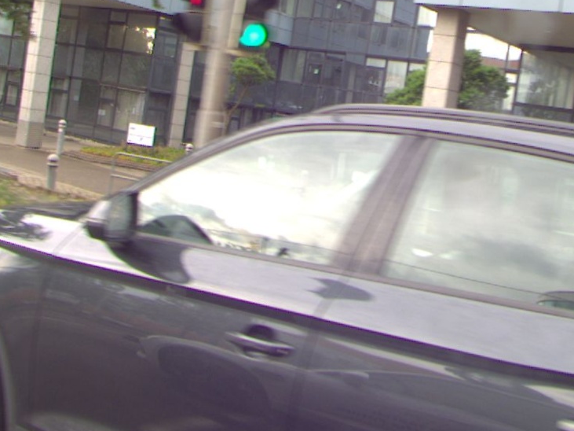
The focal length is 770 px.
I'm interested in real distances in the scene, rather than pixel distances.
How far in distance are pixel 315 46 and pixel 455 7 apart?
21654 millimetres

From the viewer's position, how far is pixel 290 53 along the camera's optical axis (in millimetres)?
41374

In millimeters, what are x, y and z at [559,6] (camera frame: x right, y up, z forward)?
(6343, 4654, 17252)

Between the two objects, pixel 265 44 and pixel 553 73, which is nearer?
pixel 265 44

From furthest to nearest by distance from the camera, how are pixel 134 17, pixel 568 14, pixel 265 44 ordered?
pixel 134 17, pixel 568 14, pixel 265 44

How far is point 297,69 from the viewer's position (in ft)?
141

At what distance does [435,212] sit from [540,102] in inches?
999

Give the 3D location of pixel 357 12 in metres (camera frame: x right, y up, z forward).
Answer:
(3.65, 9.92, 38.62)

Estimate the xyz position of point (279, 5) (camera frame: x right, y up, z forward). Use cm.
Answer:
(-5, 163, 618)

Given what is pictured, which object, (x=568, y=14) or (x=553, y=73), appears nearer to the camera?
(x=568, y=14)

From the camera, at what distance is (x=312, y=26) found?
40.4m

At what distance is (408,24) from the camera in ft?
134

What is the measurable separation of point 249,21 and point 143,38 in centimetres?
3610

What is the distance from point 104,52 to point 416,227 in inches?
1441

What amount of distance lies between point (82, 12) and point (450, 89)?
77.2 ft

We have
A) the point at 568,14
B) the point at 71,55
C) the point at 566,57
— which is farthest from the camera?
the point at 71,55

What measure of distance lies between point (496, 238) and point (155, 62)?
3400cm

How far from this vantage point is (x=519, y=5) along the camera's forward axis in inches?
702

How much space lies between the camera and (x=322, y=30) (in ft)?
131

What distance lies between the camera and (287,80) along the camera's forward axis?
42.4 m

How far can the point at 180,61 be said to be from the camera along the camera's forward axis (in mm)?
36057

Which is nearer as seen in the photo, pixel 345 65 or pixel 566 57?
pixel 566 57

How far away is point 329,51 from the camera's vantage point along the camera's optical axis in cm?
3963
